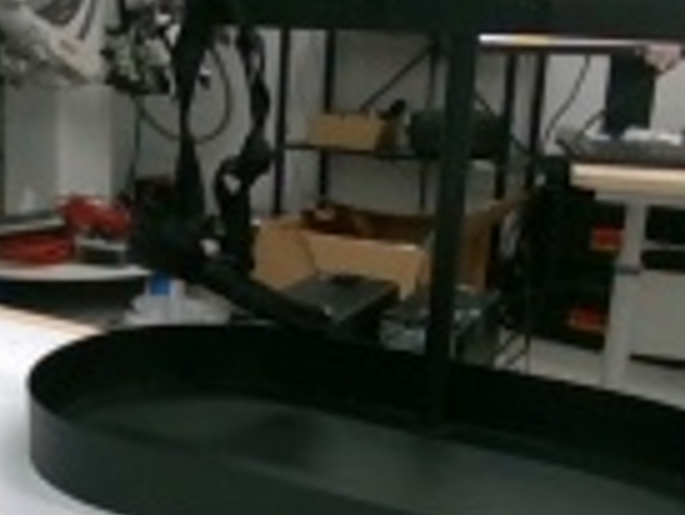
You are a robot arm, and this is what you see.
- distance from camera to the surface at [62, 22]?
1: 0.75 meters
2: 1.50 meters
3: 3.03 meters
4: 0.37 meters
- 3
- distance from camera to the surface at [667, 287]?
1: 4.03 meters
2: 1.88 meters
3: 0.87 meters
4: 0.41 meters
- 2
- distance from camera to the surface at [67, 232]?
1: 3.00 meters
2: 1.49 meters
- 1
- distance from camera to the surface at [22, 277]?
1: 1.71 meters
2: 2.84 meters
- 2
- distance from camera to the surface at [562, 262]?
1: 11.02 meters
2: 5.70 meters
3: 1.53 meters
4: 2.95 meters
- 4
- distance from camera to the surface at [632, 12]?
1: 0.62 meters
2: 0.39 meters
- 2
- how far away is the surface at [77, 207] from the camera in this shot
1: 4.76 meters
2: 3.00 meters
- 2
